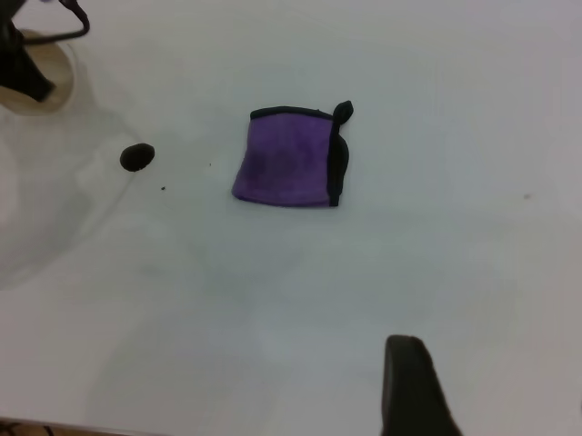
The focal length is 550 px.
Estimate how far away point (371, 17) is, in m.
0.67
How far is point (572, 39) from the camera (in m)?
0.63
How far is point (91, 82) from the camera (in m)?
0.66
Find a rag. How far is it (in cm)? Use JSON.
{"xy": [286, 159], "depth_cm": 58.8}
